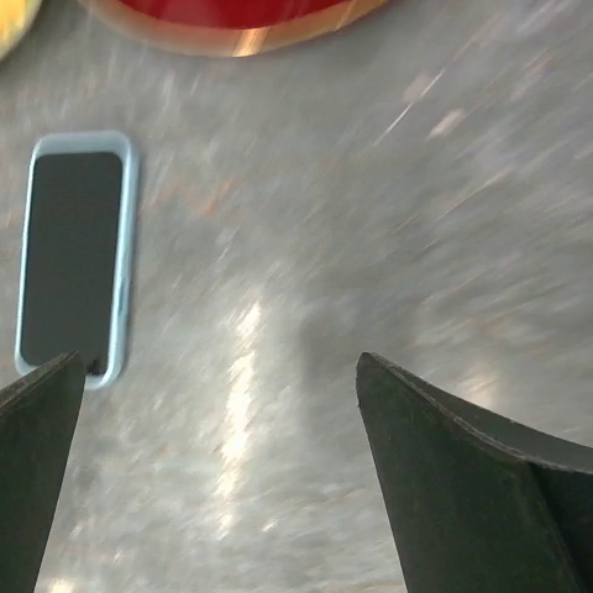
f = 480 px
Q1. Does moving the gripper forward 40 cm result in the fingertips passing the light blue case at (116, 142)? (yes/no)
A1. yes

Q2. hey, quick one: which side does the light blue case at (116, 142) need to scoot toward to be centred horizontally in the picture?
A2. right

Q3. is the gripper right of the phone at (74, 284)? (yes/no)
A3. yes

Q4. To drag the phone across to the light blue case at (116, 142), does it go up or down in the image?
A4. up

